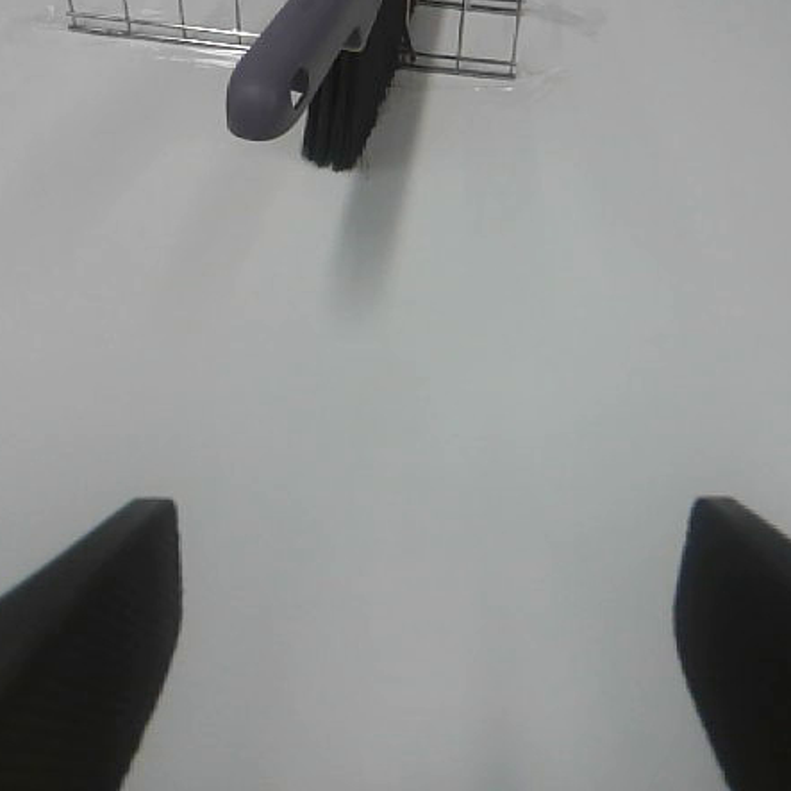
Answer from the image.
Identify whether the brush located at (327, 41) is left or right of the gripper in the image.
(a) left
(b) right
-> a
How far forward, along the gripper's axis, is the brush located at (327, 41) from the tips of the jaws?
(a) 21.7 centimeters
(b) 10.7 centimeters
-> a
